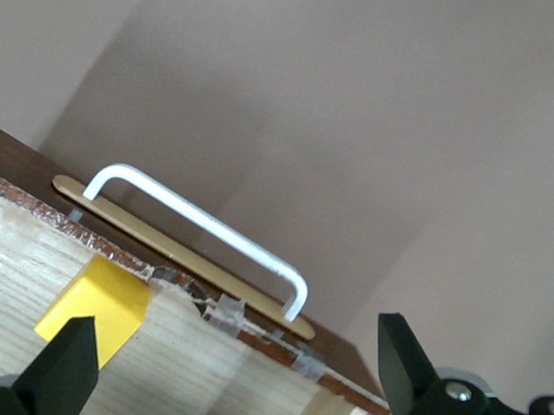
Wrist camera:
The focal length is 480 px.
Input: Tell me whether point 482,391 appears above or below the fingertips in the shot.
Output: Below.
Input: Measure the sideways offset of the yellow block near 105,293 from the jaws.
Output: Left 9 centimeters.
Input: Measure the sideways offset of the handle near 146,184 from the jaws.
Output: Left 7 centimeters.
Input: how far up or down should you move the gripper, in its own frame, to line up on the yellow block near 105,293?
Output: Down 5 centimeters.
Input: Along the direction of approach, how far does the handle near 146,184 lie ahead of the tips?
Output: Approx. 15 centimeters.
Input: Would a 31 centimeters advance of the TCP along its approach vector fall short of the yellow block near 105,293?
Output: No.
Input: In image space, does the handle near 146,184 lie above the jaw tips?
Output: Yes.
